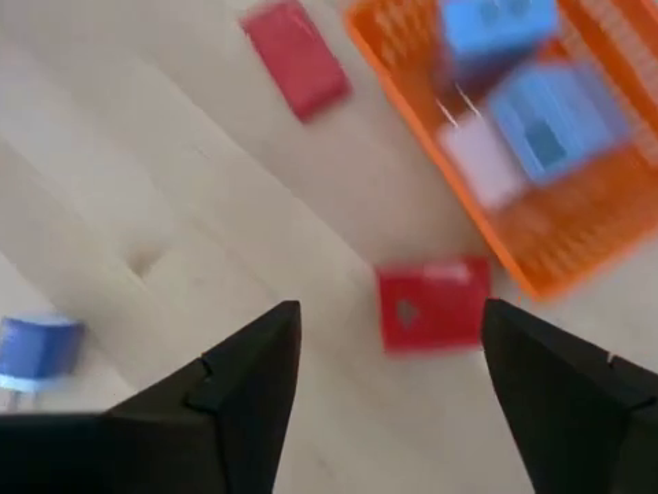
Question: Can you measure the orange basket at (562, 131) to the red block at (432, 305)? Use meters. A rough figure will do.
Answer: 0.10 meters

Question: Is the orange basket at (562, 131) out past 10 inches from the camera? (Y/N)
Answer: N

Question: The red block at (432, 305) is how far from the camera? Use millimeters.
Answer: 209 millimeters

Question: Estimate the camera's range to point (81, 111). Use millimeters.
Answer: 270 millimeters

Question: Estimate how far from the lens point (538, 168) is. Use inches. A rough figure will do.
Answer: 8 inches

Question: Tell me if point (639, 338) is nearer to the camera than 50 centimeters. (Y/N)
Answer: Y

